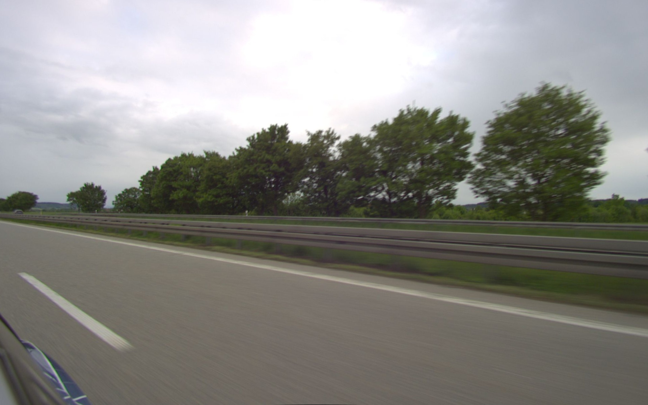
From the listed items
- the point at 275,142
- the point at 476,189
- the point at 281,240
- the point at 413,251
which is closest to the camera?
the point at 413,251

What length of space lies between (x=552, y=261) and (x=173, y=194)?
55.0 meters

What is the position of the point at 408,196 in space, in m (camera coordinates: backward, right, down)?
(-31.65, 8.40, -0.42)

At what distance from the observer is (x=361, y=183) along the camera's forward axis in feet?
99.0

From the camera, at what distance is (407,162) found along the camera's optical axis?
26.9 meters

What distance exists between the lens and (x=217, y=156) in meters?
56.8

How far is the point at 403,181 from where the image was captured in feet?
87.1

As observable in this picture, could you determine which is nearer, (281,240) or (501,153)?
(281,240)

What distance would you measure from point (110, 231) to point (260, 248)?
13982 mm

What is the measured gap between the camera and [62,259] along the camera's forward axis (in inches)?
390

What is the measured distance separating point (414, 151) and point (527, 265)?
2199 centimetres

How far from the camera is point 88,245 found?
13.7 metres

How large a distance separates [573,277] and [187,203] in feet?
182

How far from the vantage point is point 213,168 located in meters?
48.6

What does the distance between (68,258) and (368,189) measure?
23879 mm

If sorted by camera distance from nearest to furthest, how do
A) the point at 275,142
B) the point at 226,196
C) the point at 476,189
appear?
the point at 476,189 → the point at 275,142 → the point at 226,196

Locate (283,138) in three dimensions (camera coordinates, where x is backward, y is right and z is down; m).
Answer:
(-42.38, -4.45, -7.68)

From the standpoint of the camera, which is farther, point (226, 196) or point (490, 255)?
point (226, 196)

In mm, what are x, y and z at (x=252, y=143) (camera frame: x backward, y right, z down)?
(-42640, -8452, -7158)

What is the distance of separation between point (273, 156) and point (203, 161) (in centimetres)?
2051

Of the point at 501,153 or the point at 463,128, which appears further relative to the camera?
the point at 463,128

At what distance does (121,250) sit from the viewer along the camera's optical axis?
1188 cm

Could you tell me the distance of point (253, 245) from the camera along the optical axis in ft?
39.0
